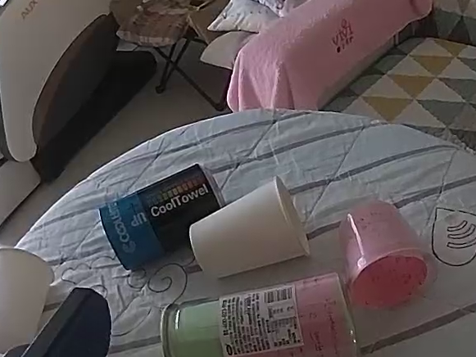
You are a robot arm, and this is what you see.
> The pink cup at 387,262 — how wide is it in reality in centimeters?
5.7 cm
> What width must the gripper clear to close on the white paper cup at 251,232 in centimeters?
5.8 cm
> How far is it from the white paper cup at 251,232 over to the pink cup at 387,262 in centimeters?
11.5 cm
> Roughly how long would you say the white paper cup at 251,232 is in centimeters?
9.3 cm
